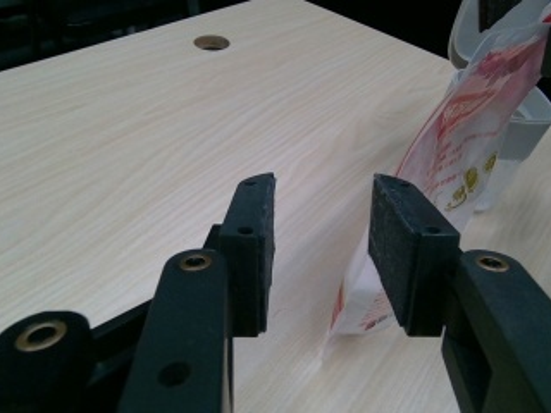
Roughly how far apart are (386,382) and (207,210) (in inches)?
7.31

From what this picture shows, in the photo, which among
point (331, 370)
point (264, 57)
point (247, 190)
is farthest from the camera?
point (264, 57)

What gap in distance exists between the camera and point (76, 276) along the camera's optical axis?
0.873 feet

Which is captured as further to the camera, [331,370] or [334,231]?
[334,231]

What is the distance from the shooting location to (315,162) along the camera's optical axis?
1.206 feet

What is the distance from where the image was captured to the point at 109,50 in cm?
48.3

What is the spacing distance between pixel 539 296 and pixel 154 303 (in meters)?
0.066

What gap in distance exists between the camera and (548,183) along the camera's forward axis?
0.375m

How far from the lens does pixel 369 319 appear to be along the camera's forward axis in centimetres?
20.8

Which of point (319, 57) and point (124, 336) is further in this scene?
point (319, 57)

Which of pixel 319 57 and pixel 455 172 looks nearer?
pixel 455 172

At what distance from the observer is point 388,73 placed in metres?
0.510

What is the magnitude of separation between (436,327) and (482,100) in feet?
0.295

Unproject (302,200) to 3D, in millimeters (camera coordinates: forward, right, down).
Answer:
(331, 24, -5)

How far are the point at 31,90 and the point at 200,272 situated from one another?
0.439 m

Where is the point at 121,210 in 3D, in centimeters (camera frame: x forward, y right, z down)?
(30.8, -12.3, 0.3)

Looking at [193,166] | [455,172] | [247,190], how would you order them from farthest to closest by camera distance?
[193,166] > [455,172] > [247,190]

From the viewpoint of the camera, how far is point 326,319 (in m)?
0.256

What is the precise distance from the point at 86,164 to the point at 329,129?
24.0cm

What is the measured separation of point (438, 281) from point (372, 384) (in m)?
0.178

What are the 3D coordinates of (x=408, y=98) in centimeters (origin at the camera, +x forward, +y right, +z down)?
(46.7, 17.1, -13.8)

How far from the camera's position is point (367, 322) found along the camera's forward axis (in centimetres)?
21.2

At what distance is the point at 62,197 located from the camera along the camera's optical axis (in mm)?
314
